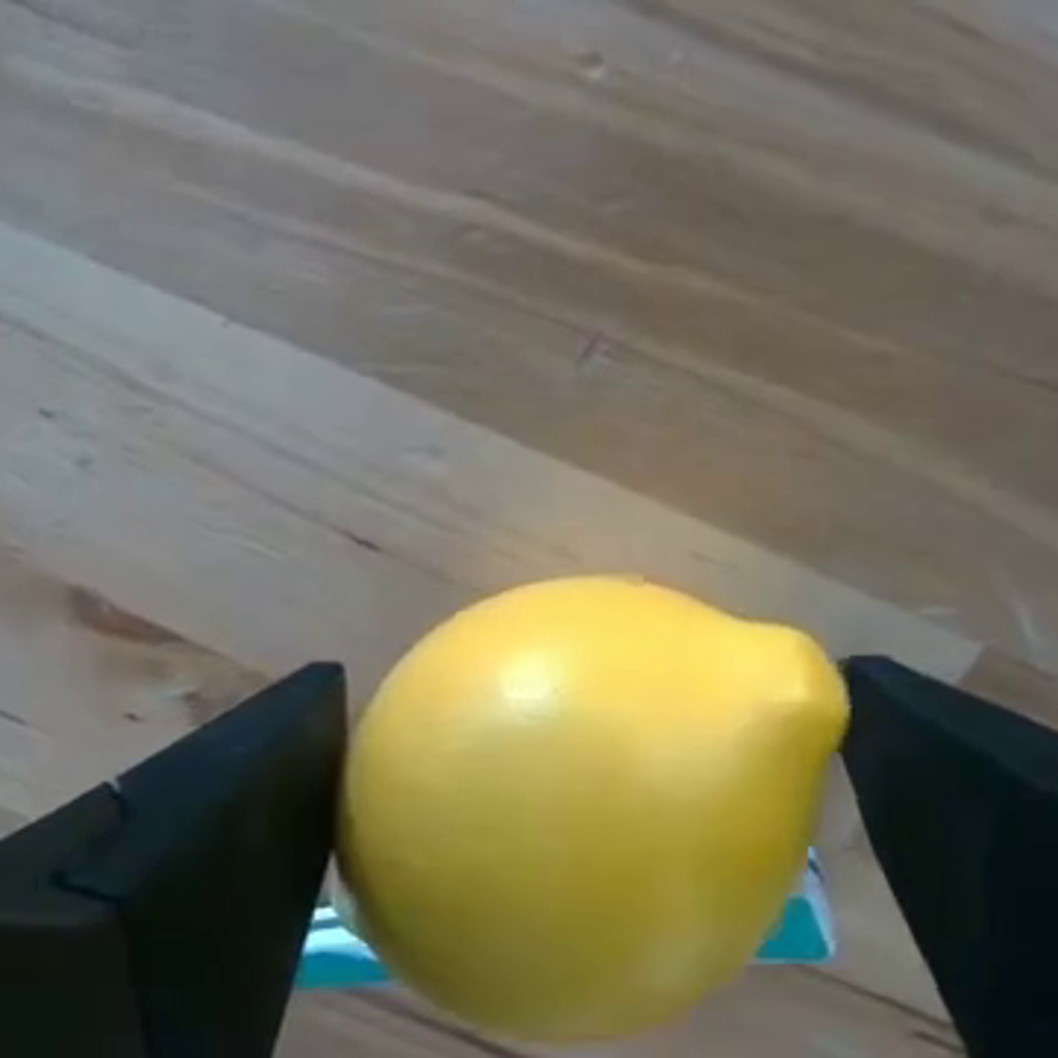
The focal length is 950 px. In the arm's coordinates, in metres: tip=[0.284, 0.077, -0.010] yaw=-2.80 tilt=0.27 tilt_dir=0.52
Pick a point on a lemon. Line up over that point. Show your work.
Lemon: at (583, 768)
Where the gripper would land: (613, 688)
Gap right in the picture ≈ 0.003 m
Gap up in the picture ≈ 0.011 m, ignoring height (the point only appears below the landing spot because of the viewpoint)
Picture right, in the arm's axes = (cos(yaw), sin(yaw)) = (cos(-2.80), sin(-2.80)) = (-0.942, -0.335)
Picture up, in the arm's axes = (-sin(yaw), cos(yaw)) = (0.335, -0.942)
Move = gap right * picture right + gap up * picture up = 0.003 * (-0.942, -0.335) + 0.011 * (0.335, -0.942) = (0.001, -0.011) m
New position = tip + move = (0.284, 0.077) + (0.001, -0.011) = (0.285, 0.066) m
Length of the move = sqrt(0.001^2 + (-0.011)^2) = 0.011 m
Lined up before the move (within 0.02 m)? 0.011 < 0.02, so yes
